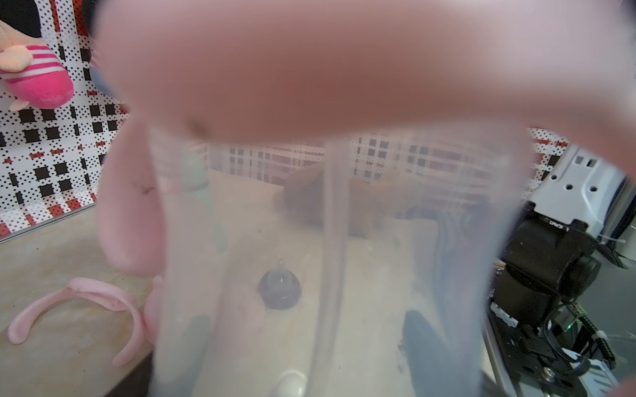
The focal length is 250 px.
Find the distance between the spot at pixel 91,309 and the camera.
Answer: approx. 29.4 centimetres
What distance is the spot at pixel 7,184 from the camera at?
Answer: approx. 41.6 centimetres
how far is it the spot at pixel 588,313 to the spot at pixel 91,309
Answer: approx. 69.7 centimetres
